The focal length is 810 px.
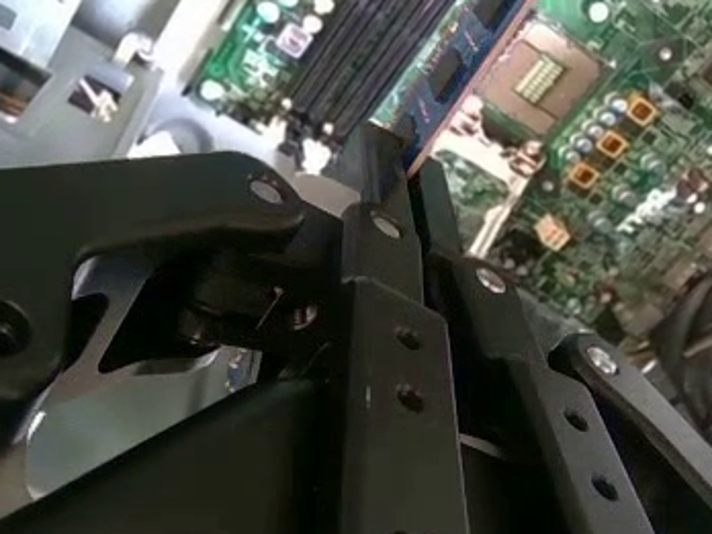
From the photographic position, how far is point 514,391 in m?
0.097

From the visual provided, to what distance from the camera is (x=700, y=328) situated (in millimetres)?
330

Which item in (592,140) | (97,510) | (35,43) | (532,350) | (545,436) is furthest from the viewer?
(592,140)

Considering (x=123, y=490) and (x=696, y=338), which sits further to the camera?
(x=696, y=338)

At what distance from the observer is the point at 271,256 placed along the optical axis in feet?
0.356

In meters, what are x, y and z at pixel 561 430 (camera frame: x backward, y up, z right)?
(-0.089, -0.018, 0.022)

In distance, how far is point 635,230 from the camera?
0.381 m

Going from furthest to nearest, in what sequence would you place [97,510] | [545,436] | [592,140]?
[592,140] > [545,436] > [97,510]

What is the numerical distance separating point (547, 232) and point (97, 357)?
29.6cm

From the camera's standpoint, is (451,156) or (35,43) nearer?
(35,43)

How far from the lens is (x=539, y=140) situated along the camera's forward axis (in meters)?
0.350

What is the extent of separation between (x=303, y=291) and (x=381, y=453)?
0.130 feet

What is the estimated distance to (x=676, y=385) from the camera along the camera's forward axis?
328 millimetres

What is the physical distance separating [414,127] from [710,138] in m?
0.246

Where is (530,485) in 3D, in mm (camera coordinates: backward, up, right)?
(-86, -23, 18)

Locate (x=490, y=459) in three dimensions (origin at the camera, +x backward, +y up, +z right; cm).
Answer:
(-9.1, -2.1, 1.5)

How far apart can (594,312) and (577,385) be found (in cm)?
31.7

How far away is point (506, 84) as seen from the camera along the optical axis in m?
0.334

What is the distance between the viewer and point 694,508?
0.320ft

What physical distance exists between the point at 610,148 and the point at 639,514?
0.289m

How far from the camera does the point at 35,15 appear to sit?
0.269 meters

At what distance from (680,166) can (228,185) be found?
305 mm

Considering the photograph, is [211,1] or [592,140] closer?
[211,1]
